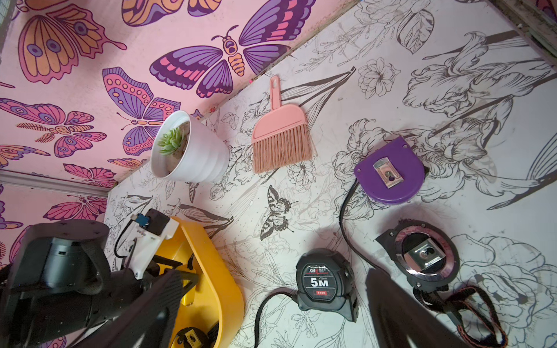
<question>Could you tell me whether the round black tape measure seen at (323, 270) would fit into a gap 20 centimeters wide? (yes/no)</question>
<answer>yes</answer>
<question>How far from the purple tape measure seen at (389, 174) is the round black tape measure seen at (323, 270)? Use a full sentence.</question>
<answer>The straight-line distance between the round black tape measure seen at (323, 270) and the purple tape measure seen at (389, 174) is 13.1 centimeters.</answer>
